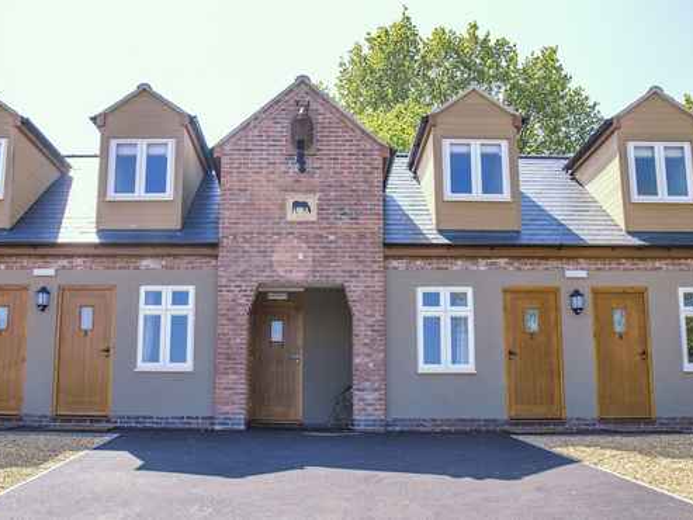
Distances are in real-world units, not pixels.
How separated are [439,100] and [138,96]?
25.8 meters

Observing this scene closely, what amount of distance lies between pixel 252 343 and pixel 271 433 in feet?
7.68

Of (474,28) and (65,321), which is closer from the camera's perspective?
(65,321)

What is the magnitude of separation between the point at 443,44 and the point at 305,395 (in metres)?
28.2

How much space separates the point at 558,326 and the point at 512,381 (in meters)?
1.32

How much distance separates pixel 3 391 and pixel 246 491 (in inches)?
278

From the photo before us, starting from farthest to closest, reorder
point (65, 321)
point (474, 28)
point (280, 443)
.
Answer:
point (474, 28) > point (65, 321) > point (280, 443)

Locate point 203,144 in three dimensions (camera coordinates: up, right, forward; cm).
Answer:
(249, -309, 1431)

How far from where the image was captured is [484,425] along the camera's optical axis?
11.9 meters

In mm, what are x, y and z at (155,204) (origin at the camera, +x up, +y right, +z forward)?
(1057, -3640, 12621)

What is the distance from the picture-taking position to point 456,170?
13.1m

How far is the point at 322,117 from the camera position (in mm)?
12656

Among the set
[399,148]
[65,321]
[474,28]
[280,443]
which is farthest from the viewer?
[474,28]

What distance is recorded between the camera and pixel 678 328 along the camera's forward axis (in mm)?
12417

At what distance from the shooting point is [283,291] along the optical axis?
43.4 ft

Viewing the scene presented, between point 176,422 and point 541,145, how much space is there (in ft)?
94.5

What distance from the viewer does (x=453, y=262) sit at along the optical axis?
12319 mm

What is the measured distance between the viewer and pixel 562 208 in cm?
1393

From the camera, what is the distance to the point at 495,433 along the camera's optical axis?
11.5 meters

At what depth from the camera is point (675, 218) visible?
43.1 feet

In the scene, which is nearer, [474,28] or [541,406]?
[541,406]

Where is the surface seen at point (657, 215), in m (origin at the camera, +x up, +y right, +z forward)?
(0.85, 5.93, 13.12)

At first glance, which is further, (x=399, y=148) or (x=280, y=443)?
(x=399, y=148)
